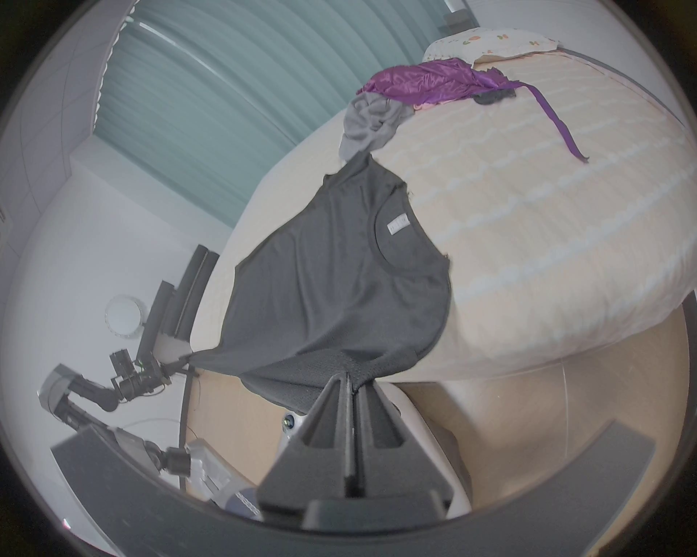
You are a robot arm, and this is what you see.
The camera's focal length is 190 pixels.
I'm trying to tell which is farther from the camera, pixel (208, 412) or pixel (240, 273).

Pixel (208, 412)

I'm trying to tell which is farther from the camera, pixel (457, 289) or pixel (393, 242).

Pixel (393, 242)

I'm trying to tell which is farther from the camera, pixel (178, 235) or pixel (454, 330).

Pixel (178, 235)

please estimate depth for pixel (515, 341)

Roughly 13.3 cm

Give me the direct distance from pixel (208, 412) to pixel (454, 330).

Roughly 208.5 cm

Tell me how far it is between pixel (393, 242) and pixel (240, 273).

Roughly 54.2 cm

